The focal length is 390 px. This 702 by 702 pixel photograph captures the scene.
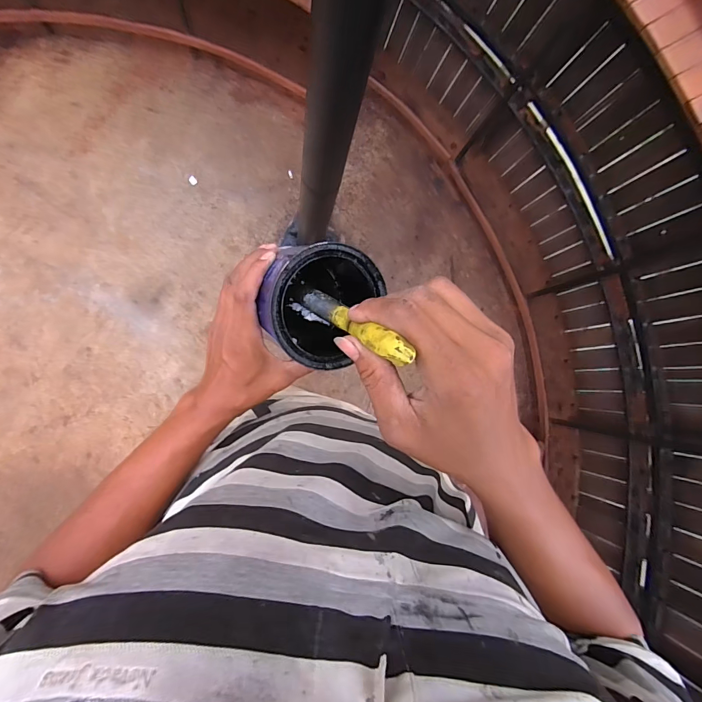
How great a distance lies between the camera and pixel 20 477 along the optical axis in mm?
1265

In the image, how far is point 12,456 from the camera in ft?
4.177

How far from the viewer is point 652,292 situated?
136.4cm

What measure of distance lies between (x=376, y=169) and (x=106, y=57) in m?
1.052

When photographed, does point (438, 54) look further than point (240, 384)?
Yes

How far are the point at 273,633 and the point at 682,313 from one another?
1.615 m

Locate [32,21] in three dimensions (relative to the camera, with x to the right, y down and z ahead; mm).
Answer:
(-1109, -1151, 1304)

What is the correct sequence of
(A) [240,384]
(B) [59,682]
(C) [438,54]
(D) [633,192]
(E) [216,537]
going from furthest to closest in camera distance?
(C) [438,54] > (D) [633,192] > (A) [240,384] > (E) [216,537] > (B) [59,682]

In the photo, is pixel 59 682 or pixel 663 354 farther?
pixel 663 354

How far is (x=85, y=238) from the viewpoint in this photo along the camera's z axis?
52.87 inches

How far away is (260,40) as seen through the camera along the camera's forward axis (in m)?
1.377

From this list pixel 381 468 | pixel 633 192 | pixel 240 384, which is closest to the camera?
pixel 381 468

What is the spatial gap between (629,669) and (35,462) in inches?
62.57

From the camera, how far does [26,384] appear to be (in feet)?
4.229

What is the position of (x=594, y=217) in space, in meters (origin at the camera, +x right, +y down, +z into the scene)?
(0.885, -0.488, 1.423)

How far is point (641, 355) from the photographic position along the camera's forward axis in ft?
4.634

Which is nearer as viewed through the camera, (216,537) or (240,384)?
(216,537)

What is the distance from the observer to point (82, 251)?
1338 mm

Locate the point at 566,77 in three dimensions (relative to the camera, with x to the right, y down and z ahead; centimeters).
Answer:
(71.4, -91.0, 128.0)

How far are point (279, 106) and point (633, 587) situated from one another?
6.950ft

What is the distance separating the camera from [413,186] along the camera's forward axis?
1.547m

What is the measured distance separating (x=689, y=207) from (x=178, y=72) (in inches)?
70.69

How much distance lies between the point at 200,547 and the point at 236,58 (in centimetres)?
174.4
